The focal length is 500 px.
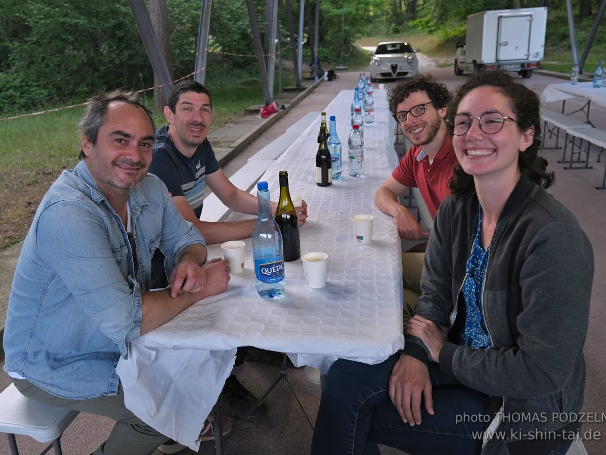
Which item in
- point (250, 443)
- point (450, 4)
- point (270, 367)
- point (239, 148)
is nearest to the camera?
point (250, 443)

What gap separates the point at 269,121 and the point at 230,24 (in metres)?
9.58

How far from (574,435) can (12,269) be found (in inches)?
147

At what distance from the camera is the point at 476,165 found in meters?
1.45

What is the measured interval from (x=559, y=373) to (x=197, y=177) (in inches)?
77.8

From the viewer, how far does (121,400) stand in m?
1.61

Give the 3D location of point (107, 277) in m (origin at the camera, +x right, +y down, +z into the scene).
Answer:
(-0.55, 0.14, 1.39)

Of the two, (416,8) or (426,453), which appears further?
(416,8)

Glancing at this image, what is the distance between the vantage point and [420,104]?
2667mm

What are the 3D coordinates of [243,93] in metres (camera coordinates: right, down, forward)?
(-2.05, -4.65, 17.25)

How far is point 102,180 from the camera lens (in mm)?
1602

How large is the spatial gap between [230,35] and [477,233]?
18944 mm

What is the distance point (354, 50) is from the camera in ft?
103

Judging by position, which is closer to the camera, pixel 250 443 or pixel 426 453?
pixel 426 453

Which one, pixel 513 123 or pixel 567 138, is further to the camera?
pixel 567 138

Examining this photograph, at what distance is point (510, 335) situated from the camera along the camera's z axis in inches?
54.7

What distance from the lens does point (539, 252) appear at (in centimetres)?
126

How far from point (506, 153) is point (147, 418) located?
4.32 ft

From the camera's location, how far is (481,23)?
15.2 m

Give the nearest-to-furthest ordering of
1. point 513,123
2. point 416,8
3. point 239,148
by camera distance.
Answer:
point 513,123
point 239,148
point 416,8

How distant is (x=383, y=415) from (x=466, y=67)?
1862 cm

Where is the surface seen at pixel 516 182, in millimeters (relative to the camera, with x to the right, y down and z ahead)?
(634, -132, 1474)

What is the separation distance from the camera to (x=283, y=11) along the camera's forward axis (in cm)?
2581
